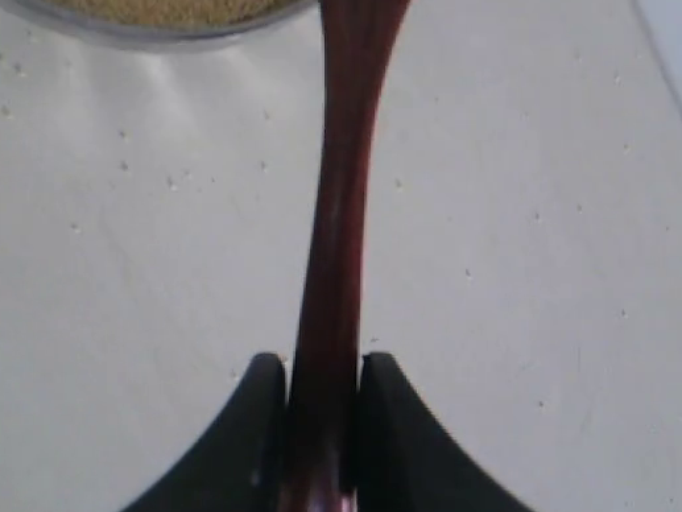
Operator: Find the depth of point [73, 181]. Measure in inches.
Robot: roughly 7.9in
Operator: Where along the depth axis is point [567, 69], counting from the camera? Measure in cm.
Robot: roughly 26.4cm
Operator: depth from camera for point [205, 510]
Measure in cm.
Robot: roughly 7.1cm
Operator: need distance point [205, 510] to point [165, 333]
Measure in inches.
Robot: roughly 6.0in
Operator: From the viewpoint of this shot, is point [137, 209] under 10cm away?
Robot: nope
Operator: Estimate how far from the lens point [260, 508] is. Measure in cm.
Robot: roughly 7.2cm
